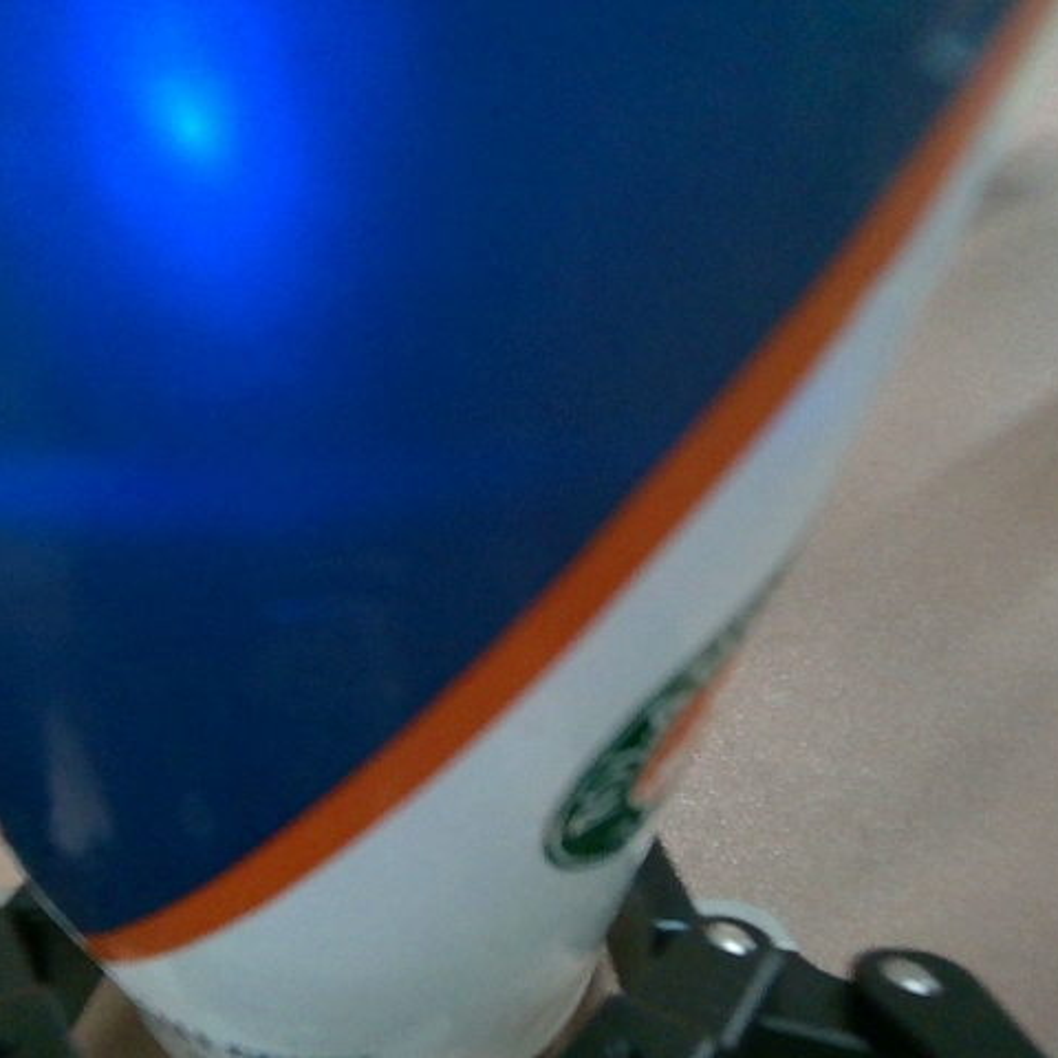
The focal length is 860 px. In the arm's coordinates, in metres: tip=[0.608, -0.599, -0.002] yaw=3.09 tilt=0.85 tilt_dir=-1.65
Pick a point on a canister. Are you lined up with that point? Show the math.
Canister: pixel (373, 444)
Going straight down, the gripper lands at: (372, 861)
Gap right in the picture: about 0.003 m
Gap up in the picture: about -0.006 m, ignoring height (the point only appears above the landing spot because of the viewpoint)
Picture right, in the arm's axes = (cos(yaw), sin(yaw)) = (cos(3.09), sin(3.09)) = (-0.999, 0.052)
Picture up, in the arm's axes = (-sin(yaw), cos(yaw)) = (-0.052, -0.999)
Move = gap right * picture right + gap up * picture up = 0.003 * (-0.999, 0.052) + (-0.006) * (-0.052, -0.999) = (-0.003, 0.006) m
New position = tip + move = (0.608, -0.599) + (-0.003, 0.006) = (0.605, -0.593) m
Distance to move = sqrt((-0.003)^2 + 0.006^2) = 0.007 m
Lined up (within 0.02 m)? 0.007 < 0.02, so yes
